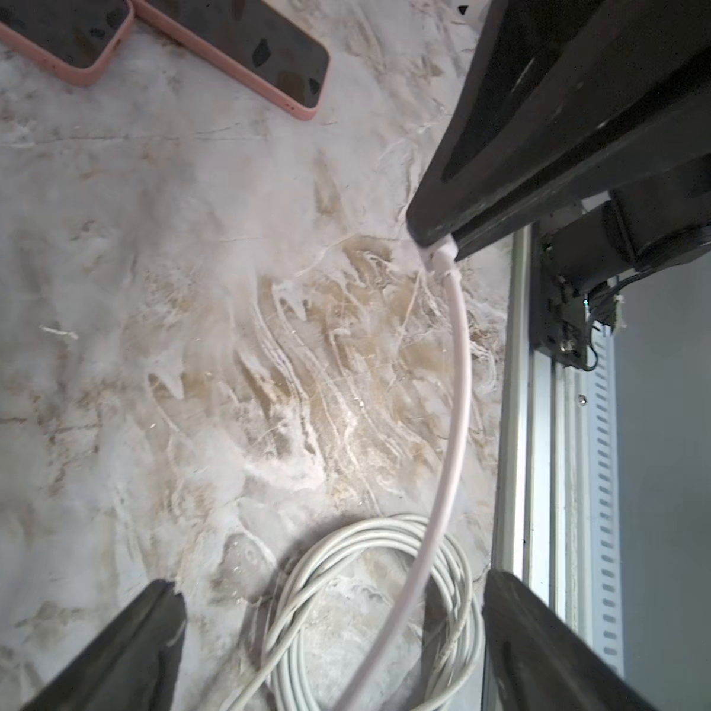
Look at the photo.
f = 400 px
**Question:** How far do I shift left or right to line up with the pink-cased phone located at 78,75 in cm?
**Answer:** left: 15.0 cm

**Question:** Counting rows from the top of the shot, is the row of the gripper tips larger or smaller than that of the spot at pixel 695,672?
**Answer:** smaller

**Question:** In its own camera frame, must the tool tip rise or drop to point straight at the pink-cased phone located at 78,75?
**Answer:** up

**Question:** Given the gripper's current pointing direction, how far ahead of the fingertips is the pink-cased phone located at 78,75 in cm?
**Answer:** 22.0 cm

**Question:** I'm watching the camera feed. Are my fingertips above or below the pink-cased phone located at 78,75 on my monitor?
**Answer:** below

